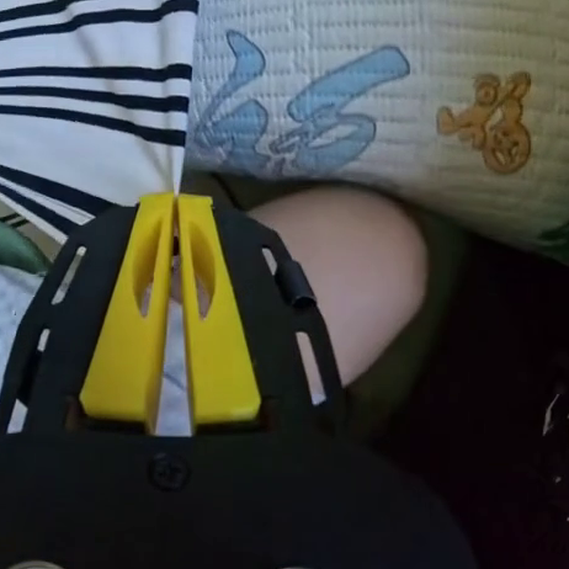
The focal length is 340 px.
### Could you estimate how far the surface at (190,221) is from the camera (centimeters)? Return JSON.
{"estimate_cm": 10.1}

### distance camera the quilted bed cover located at (370,14)
In centimeters, please. Return JSON.
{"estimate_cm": 13.5}

### From this vantage point, how far off is the surface at (382,132) (centimeters)? Return JSON.
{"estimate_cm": 16.3}

### Looking at this photo, is the surface at (357,237) or the surface at (415,56) farther from where the picture was taken? Return JSON.
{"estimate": "surface at (357,237)"}

### How far is the surface at (244,84) from where the picture was taken (centimeters)? Return JSON.
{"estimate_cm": 16.7}

### Please tell me the depth of the surface at (338,92) as seen from the camera. In centimeters, please. Return JSON.
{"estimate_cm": 15.7}

### Can you tell how far the surface at (144,490) is from the camera (centimeters)? Return JSON.
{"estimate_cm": 4.7}

